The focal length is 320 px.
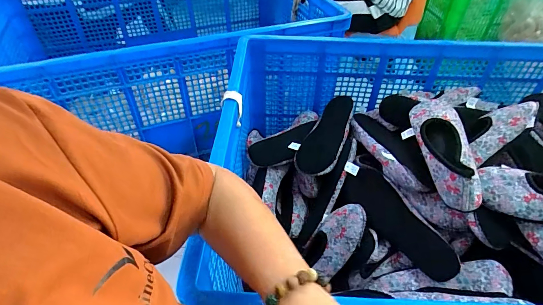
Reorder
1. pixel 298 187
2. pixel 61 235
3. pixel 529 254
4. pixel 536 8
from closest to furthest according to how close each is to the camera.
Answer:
1. pixel 61 235
2. pixel 529 254
3. pixel 298 187
4. pixel 536 8

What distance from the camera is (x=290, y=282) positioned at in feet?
0.808

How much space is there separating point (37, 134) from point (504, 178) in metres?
0.687

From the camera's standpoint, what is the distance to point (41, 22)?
4.157 ft

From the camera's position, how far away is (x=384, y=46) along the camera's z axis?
2.651 ft

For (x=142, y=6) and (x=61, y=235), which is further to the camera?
(x=142, y=6)

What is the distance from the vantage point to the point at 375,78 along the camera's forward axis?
0.863m

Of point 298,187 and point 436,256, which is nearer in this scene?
point 436,256

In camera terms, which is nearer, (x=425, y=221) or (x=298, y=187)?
(x=425, y=221)

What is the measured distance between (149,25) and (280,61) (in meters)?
0.810

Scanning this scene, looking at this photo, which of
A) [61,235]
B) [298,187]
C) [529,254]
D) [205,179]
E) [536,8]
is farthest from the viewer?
[536,8]

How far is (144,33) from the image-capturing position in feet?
4.557

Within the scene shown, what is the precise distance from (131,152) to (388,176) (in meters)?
0.547

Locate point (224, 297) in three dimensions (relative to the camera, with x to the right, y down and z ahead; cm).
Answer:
(-5.1, 15.6, 35.1)

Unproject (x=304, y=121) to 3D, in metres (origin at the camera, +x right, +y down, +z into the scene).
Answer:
(0.089, -0.085, 0.876)

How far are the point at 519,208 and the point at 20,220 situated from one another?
69.0cm

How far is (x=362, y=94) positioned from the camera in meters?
0.898

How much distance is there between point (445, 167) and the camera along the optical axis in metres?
0.567

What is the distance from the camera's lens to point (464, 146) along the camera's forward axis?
1.994ft

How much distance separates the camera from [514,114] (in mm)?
653

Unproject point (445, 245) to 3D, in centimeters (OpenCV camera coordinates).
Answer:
(31.8, 17.0, 59.1)

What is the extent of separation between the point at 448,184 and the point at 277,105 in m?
0.517

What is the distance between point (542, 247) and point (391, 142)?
1.066 ft
